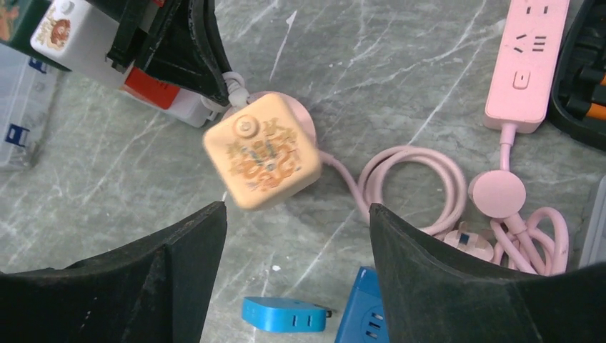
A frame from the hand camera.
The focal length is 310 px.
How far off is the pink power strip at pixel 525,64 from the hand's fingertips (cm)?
24.8 centimetres
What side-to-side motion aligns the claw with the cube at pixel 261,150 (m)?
0.022 metres to the left
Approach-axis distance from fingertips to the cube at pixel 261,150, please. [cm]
4.3 centimetres
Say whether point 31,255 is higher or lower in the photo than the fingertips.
lower
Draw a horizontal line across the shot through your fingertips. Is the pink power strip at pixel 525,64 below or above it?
above
